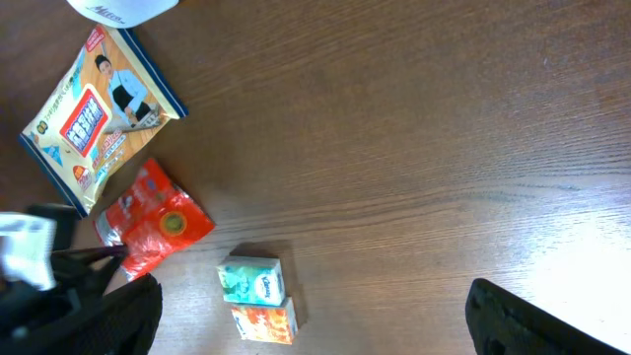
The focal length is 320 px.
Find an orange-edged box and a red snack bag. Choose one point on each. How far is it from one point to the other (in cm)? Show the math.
Orange-edged box: pixel (266, 323), depth ≈ 38.4 cm
Red snack bag: pixel (154, 221), depth ≈ 38.5 cm
Gap across the image ≈ 18.4 cm
Depth gap = 38.5 - 38.4 = 0.1 cm
Total distance = sqrt(gap across the image^2 + depth gap^2) = sqrt(18.4^2 + 0.1^2) = 18.4 cm
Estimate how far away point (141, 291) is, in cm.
8.5
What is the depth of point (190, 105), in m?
0.361
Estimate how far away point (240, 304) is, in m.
0.391
